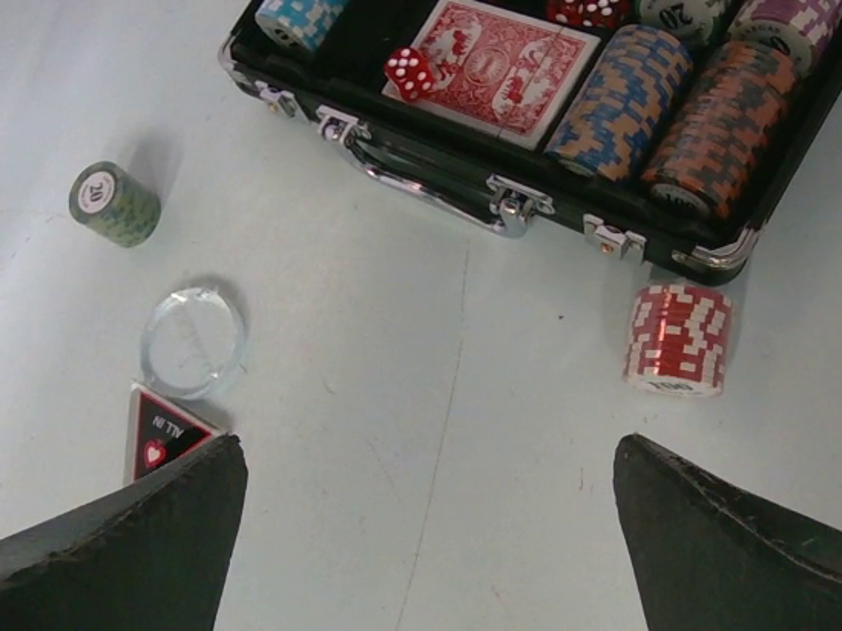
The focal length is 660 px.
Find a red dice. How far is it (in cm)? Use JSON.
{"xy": [407, 69], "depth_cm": 31.5}
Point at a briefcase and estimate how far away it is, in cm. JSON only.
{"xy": [453, 165], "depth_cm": 30.9}
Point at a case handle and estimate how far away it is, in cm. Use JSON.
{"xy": [516, 203], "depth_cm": 29.2}
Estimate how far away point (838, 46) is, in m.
0.27
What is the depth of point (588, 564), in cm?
28.4
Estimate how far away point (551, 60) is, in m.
0.31
